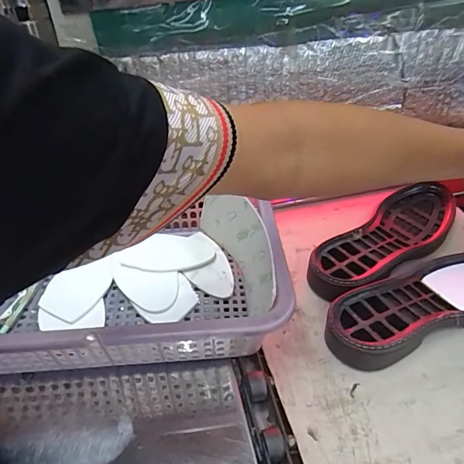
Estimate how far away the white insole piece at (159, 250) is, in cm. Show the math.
Opposite edges: (114, 254), (215, 254)
Actual span ≈ 12.3 cm
Span in pixels = 215 − 114 = 101 px
Focal length ≈ 400 px
Distance from the camera = focal length × actual span / span in pixels = 400 × 12.3 / 101 = 48.7 cm
